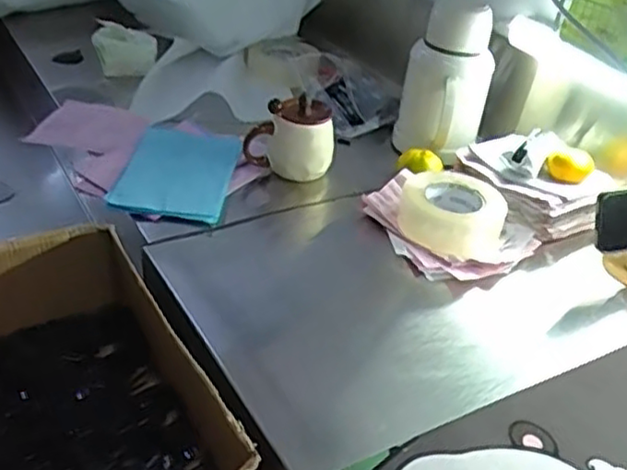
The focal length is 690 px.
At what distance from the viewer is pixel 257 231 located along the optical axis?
0.968 m

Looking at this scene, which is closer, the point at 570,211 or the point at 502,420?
the point at 502,420

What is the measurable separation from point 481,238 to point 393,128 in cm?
33.3

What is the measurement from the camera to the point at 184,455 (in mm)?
708

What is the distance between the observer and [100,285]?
2.944 ft

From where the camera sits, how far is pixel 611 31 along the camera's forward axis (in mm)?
873

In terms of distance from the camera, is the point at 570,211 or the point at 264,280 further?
the point at 264,280

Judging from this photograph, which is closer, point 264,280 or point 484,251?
point 484,251

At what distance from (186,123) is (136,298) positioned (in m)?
0.296

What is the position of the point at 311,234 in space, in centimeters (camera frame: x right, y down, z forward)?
(-0.3, -0.1, 103.1)

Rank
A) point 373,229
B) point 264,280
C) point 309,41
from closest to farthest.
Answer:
1. point 373,229
2. point 264,280
3. point 309,41

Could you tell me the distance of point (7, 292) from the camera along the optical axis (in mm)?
849

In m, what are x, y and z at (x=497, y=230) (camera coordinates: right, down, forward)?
(0.238, -0.005, 0.889)

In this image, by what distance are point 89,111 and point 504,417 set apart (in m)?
0.775

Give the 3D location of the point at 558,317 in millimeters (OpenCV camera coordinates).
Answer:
(340, 115, 953)

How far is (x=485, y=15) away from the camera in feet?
3.339

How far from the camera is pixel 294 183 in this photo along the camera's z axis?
0.995 meters

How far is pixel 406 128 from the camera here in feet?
3.655

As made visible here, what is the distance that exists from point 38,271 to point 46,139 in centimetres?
37.3

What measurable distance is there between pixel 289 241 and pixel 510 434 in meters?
0.487

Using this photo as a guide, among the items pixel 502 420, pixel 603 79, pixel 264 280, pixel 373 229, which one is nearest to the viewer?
pixel 502 420

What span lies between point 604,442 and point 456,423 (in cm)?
13.8

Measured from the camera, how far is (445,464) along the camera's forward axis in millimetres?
602
